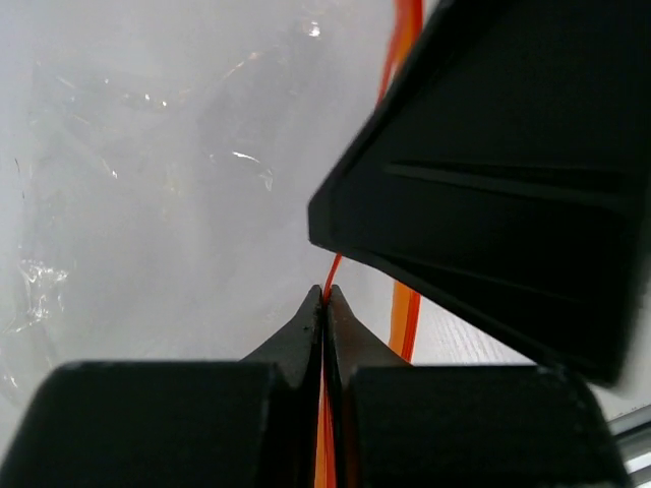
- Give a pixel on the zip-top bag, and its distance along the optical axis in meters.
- x=153, y=173, 0.291 meters
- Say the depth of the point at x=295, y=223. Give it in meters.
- Somewhere near 0.292 meters.
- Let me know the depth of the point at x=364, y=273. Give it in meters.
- 0.291 meters from the camera.
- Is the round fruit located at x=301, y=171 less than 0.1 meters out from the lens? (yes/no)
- I can't spot any round fruit.
